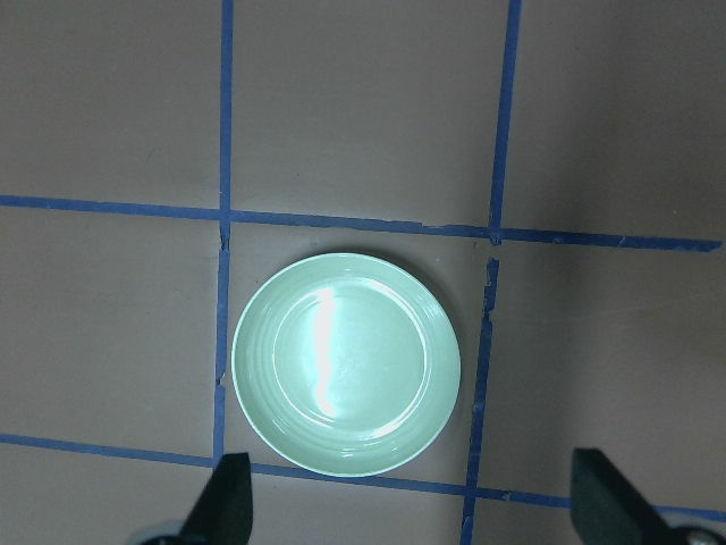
depth at the plate seen at 340,363:
19.0 inches
lens-to-spot at 665,194 distance:
17.3 inches
the spot at 40,243 camera range:
19.6 inches
the spot at 458,294 depth value:
18.4 inches
the spot at 40,243 → the plate seen at 340,363 length:
12.1 inches
the spot at 665,194 → the spot at 449,203 length:
7.1 inches
the spot at 687,34 range from camera:
16.6 inches
